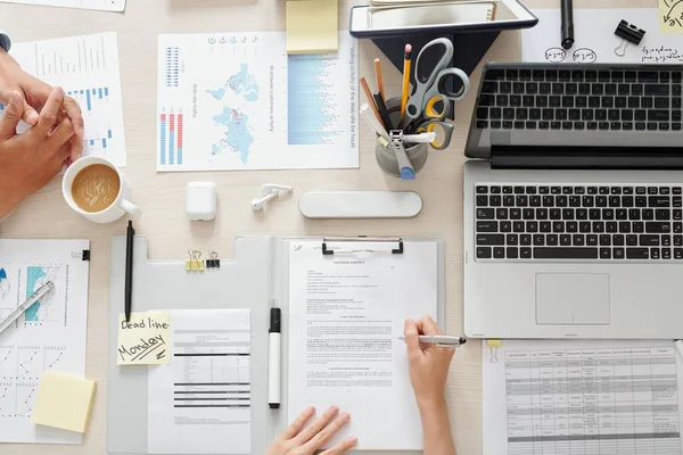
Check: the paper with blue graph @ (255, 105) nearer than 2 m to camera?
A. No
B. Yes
B
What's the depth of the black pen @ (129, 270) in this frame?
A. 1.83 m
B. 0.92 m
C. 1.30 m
C
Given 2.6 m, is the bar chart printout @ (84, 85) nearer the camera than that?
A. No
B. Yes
B
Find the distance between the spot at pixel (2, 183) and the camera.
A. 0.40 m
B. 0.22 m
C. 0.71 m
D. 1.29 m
D
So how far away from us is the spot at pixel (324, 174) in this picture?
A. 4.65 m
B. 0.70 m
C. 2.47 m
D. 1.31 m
D
